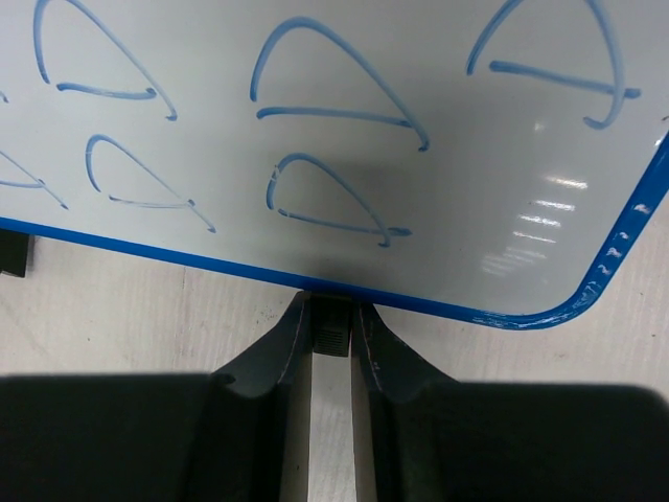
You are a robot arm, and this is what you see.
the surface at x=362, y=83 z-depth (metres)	0.112
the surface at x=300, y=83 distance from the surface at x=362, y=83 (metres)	0.017
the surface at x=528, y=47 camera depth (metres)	0.100
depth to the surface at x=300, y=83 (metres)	0.114
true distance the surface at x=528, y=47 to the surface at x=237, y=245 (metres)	0.106
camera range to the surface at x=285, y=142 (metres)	0.126
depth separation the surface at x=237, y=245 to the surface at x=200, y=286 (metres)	0.028
